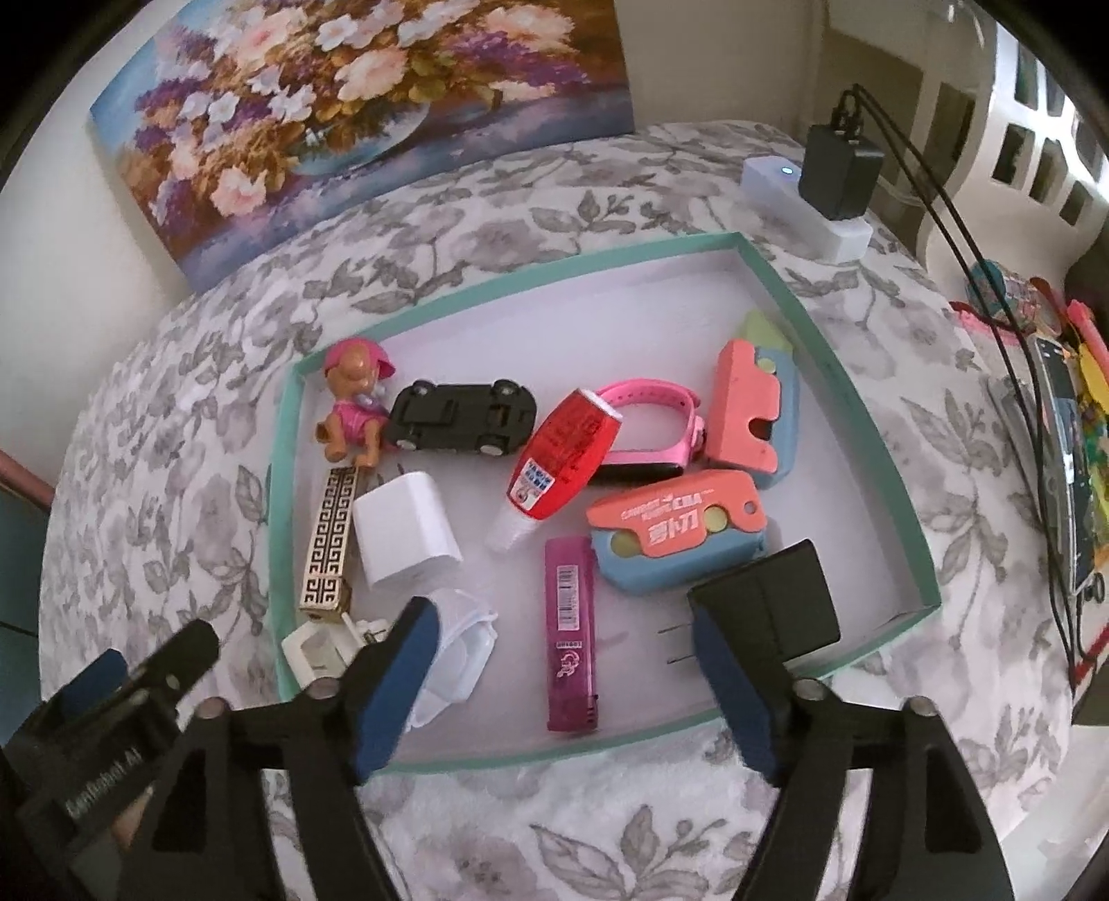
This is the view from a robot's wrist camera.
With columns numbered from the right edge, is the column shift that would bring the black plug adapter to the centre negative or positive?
positive

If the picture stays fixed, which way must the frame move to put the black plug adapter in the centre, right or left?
right

